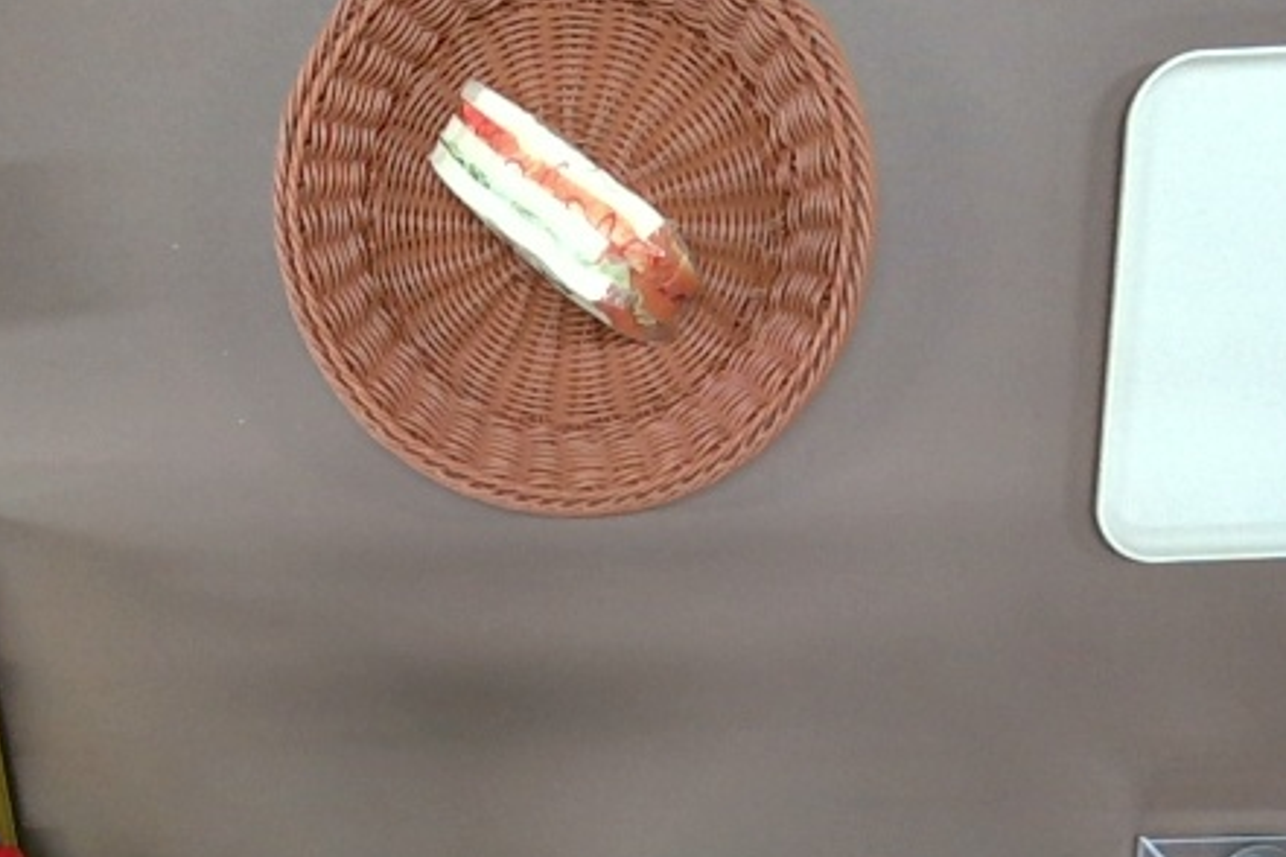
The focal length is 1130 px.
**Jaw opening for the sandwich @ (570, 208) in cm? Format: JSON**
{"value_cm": 5.1}

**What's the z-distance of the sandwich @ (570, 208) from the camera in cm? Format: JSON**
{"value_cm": 50.1}

